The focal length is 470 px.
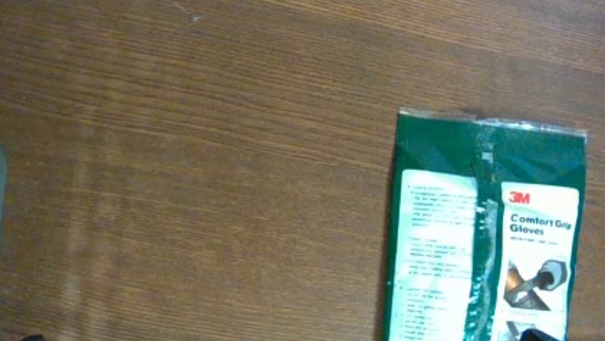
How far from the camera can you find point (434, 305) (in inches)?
12.31

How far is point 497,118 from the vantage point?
1.141 ft

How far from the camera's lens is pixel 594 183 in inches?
13.90

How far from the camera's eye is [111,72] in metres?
0.32

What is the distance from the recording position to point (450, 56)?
1.140ft

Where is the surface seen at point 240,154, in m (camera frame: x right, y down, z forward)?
(-0.043, -0.011, 0.321)

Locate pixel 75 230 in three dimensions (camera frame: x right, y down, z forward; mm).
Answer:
(-150, 40, 302)

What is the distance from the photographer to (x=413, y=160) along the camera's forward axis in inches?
13.12

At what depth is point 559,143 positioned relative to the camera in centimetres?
34.9

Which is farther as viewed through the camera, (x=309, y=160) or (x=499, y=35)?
(x=499, y=35)

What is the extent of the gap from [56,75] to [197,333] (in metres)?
0.20

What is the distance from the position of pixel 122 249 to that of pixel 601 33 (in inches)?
15.16

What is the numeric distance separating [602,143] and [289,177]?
23.8 centimetres

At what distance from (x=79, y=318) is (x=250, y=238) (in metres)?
0.12

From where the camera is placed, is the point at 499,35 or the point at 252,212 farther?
the point at 499,35

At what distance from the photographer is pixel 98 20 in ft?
1.04

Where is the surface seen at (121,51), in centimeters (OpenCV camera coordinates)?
(-12.3, -8.1, 31.7)

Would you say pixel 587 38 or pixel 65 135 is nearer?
pixel 65 135

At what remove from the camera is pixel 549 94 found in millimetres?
355

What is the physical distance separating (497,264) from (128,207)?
253mm

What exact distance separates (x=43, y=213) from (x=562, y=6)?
1.319 feet
